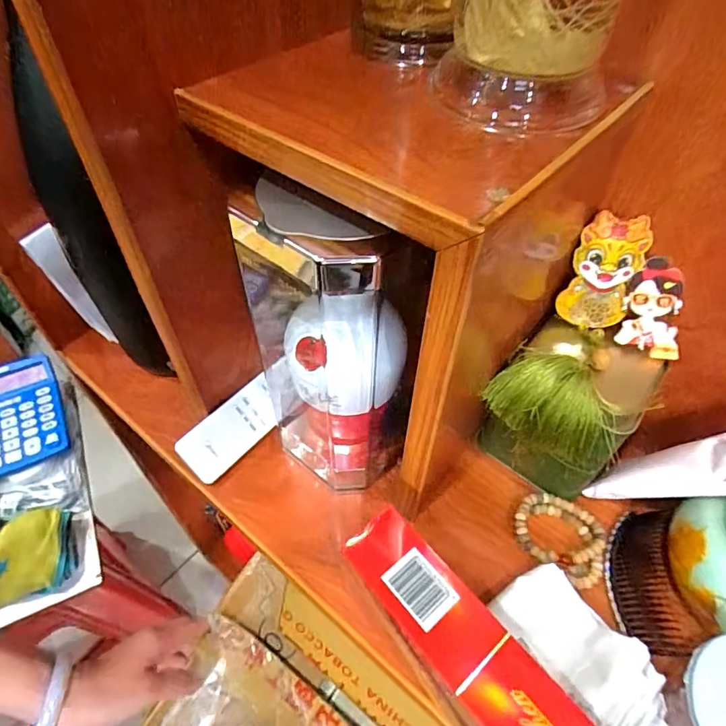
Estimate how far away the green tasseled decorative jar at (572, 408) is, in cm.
41.3
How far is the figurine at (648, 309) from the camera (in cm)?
37.3
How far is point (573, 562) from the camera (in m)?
0.409
